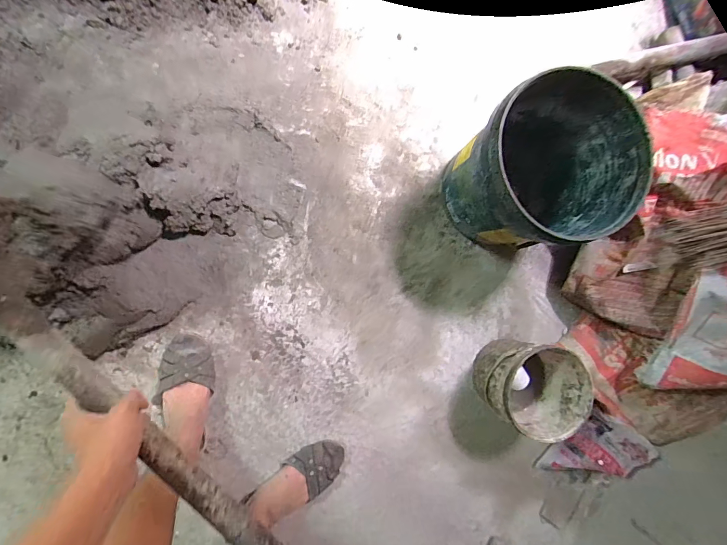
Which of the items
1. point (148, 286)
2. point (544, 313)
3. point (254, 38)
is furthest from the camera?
point (544, 313)

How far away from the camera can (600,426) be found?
3.090 ft

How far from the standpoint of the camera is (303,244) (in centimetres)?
90.4

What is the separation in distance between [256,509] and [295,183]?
27.93 inches

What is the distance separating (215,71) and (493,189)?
2.260 feet

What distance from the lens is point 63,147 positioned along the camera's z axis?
28.59 inches

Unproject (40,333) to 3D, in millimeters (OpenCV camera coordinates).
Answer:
(-354, 67, 418)

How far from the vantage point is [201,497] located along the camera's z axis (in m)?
0.419

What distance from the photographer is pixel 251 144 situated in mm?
873

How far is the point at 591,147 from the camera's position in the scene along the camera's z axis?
2.700 ft

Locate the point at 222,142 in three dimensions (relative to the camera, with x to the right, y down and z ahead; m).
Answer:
(-0.321, -0.296, 0.866)

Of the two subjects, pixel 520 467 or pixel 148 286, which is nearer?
pixel 148 286

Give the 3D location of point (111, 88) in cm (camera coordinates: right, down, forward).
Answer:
(-55.6, -40.6, 84.0)

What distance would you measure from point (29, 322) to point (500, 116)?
722 millimetres

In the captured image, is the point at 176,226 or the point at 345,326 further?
the point at 345,326

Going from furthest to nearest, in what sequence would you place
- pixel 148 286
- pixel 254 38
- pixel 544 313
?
pixel 544 313
pixel 254 38
pixel 148 286

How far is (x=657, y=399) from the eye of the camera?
3.022 feet

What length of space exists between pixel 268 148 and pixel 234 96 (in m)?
0.149

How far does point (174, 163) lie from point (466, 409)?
873mm

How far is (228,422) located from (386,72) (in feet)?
3.019

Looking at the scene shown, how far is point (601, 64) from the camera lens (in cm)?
102.4

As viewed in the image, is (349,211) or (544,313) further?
(544,313)

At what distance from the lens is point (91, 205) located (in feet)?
2.100
